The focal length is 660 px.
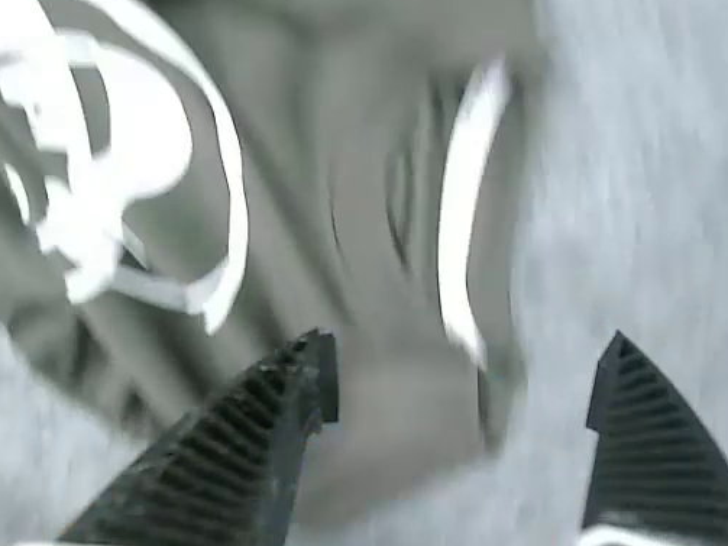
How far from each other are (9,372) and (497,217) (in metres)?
0.183

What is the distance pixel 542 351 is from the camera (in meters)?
0.257

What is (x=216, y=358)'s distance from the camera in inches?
9.67

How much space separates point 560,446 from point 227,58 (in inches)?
7.85

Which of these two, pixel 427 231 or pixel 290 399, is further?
pixel 427 231

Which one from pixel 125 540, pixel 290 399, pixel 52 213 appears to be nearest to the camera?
pixel 125 540

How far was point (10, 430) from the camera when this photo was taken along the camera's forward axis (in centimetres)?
24.8

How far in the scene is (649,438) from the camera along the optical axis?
101mm

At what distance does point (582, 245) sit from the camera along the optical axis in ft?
0.799

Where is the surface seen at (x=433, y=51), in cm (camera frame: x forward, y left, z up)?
(21.4, -2.3, 7.3)

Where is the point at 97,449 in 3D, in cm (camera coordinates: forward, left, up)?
(25.5, 10.1, -6.7)

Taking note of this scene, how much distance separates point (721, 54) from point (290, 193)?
0.513 feet

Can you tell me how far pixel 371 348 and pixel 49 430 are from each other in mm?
123

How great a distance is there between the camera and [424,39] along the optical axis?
0.212m

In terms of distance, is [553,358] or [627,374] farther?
[553,358]

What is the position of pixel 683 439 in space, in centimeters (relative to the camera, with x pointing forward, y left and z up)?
(10.0, -4.9, -2.5)

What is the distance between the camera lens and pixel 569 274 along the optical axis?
24.7 cm

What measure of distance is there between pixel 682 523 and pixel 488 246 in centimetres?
16.2

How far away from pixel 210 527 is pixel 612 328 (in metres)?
0.209

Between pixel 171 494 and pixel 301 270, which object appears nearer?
pixel 171 494

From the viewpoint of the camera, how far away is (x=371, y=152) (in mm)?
223

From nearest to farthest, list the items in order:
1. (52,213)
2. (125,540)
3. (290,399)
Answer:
(125,540) < (290,399) < (52,213)

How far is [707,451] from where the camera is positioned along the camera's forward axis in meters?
0.096
